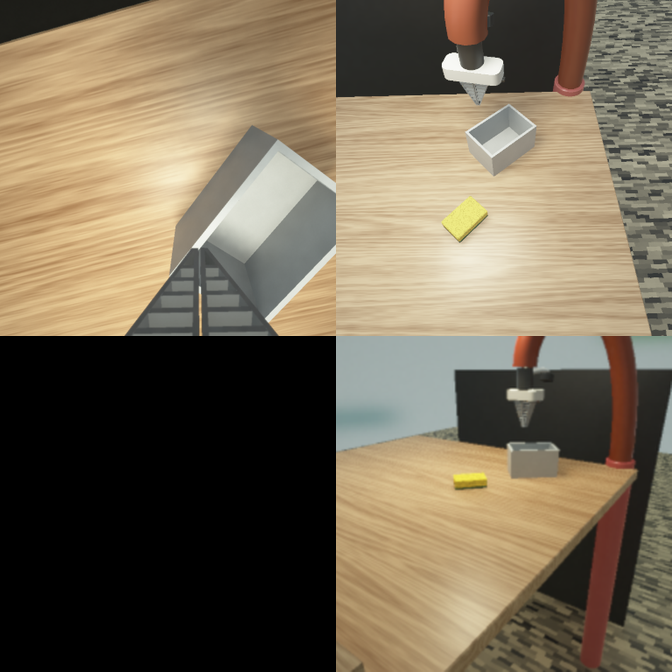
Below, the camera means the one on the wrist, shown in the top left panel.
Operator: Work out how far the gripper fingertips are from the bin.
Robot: 15.8 cm
